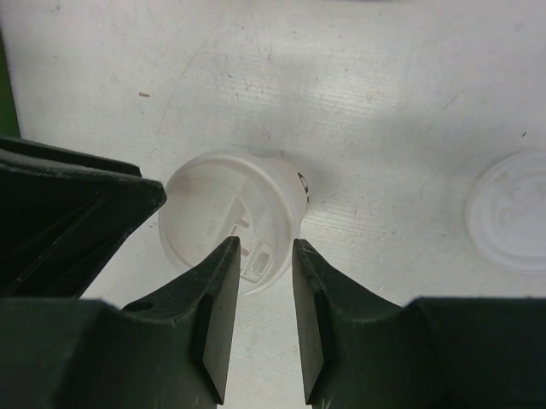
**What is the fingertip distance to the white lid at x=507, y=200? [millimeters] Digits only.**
192

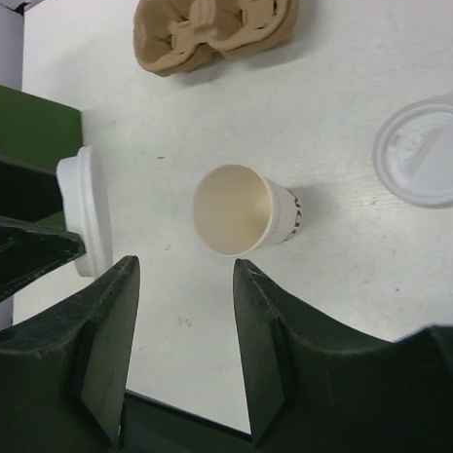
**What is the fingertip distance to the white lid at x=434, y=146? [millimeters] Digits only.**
305

